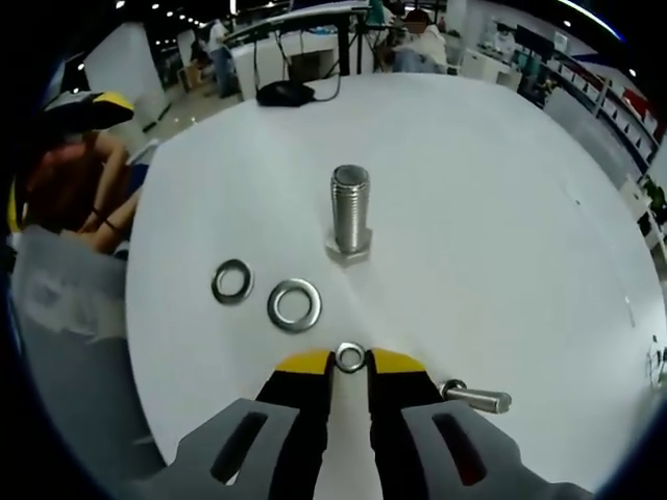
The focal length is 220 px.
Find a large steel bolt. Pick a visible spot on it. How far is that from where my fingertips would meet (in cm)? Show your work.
Where the fingertips would meet: pixel (348, 355), depth ≈ 12.5 cm
Large steel bolt: pixel (350, 214), depth ≈ 11.5 cm
Forward = object depth - fingertip depth = 11.5 - 12.5 = -1.0 cm
Right of the fingertips ≈ 0.1 cm
Down from the fingertips ≈ -8.3 cm
Total distance = √(forward² + right² + down²) = √((-1.0)² + 0.1² + (-8.3)²) = 8.4 cm
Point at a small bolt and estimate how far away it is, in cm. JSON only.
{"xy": [474, 396], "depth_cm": 7.5}
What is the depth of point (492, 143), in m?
0.24
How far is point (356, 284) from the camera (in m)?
0.15
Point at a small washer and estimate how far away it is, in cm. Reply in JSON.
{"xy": [350, 357], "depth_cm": 12.3}
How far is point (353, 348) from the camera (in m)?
0.13
